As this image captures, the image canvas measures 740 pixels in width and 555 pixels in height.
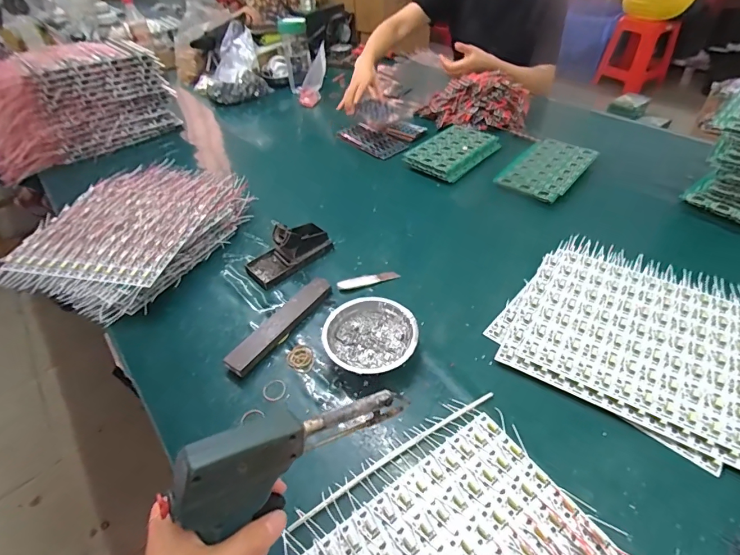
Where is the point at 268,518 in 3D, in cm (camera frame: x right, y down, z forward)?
(-7.2, 17.2, 28.6)

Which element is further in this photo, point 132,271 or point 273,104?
point 273,104

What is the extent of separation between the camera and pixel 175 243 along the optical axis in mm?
676

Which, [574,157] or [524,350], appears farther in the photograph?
[574,157]

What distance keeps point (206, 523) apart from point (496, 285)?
20.41 inches

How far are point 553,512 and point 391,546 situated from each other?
17.1cm

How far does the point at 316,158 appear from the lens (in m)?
1.06

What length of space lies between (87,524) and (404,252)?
120.4 cm

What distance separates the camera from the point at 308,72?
1.19m

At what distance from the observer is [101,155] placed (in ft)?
3.38

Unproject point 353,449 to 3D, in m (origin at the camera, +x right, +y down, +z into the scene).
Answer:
(-0.020, 0.204, 0.476)

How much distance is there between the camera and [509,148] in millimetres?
948

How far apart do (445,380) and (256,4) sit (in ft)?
5.88

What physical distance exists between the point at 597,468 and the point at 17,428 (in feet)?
5.70

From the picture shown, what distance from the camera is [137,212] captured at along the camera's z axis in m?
0.73

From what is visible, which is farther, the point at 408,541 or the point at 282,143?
the point at 282,143

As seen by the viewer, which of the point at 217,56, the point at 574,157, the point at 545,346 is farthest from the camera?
the point at 217,56

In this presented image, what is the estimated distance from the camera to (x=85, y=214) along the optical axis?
2.460ft

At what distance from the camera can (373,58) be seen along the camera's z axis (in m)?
1.05

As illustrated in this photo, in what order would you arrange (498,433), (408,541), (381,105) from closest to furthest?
(408,541)
(498,433)
(381,105)

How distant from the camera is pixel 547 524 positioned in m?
0.41

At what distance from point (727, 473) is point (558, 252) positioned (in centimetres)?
35.3

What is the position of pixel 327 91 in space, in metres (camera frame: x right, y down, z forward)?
(-0.142, -0.628, 1.364)
